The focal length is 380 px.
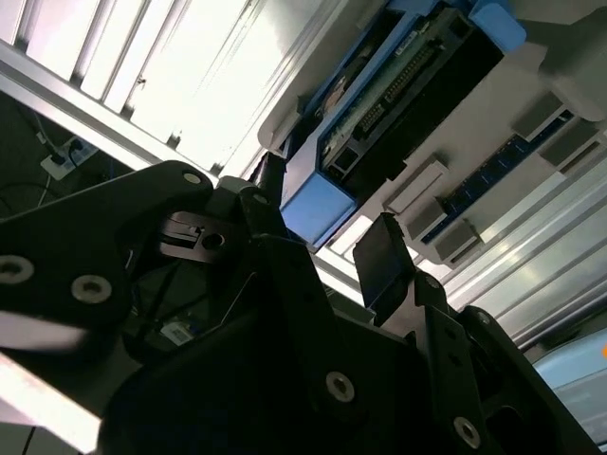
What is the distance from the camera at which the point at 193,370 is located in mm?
65

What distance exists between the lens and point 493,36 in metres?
0.109

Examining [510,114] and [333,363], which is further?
[510,114]

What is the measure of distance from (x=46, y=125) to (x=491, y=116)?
127.7cm

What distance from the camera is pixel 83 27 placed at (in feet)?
0.848

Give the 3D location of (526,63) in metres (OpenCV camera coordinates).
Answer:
(0.092, -0.066, 0.152)

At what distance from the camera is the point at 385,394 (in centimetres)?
7.8

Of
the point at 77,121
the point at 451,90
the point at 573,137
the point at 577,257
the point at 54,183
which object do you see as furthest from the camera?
the point at 54,183

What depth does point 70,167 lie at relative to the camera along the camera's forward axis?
118.7cm

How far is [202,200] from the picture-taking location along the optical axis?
106 millimetres

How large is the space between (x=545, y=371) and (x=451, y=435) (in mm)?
390

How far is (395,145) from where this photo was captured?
0.444 feet

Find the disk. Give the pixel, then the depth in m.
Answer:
(398, 85), 0.127 m

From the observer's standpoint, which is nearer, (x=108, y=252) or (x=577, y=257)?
(x=108, y=252)

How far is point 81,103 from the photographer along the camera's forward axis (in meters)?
0.284

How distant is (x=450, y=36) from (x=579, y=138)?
211 mm

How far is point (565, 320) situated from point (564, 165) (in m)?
0.213

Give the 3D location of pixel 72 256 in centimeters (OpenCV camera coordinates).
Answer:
(-4.2, 0.6, 6.8)
